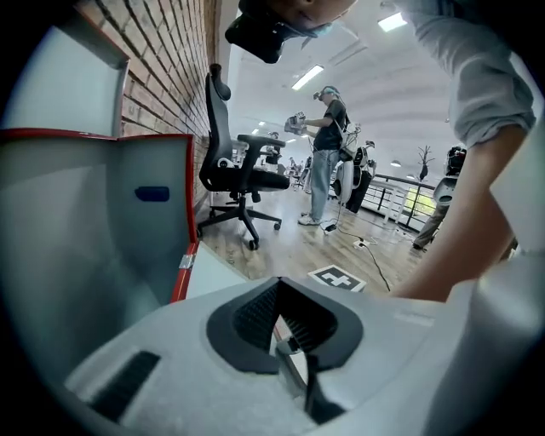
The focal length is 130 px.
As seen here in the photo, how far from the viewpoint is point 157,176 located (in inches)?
7.40

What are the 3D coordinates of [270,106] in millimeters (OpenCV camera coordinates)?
(-174, -3414, 3357)

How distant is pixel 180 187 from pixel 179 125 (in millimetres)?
636

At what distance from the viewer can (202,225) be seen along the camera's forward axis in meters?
0.78

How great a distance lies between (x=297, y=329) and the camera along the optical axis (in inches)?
2.93

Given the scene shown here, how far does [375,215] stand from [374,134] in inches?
137.56

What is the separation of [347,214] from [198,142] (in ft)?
8.01

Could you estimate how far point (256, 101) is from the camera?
319.1cm

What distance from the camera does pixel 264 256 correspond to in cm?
73.8

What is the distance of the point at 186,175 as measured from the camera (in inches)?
7.84

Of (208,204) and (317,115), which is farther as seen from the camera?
(317,115)

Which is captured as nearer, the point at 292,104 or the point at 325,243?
the point at 325,243

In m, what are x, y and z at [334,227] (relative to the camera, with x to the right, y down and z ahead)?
(0.645, 0.146, 1.344)

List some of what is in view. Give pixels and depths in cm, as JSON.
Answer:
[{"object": "office chair", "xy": [248, 181], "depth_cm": 69.0}]

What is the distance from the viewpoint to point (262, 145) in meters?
0.58

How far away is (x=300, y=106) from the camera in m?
3.38

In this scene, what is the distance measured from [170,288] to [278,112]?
478.9 centimetres

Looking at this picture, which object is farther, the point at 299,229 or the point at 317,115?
the point at 317,115
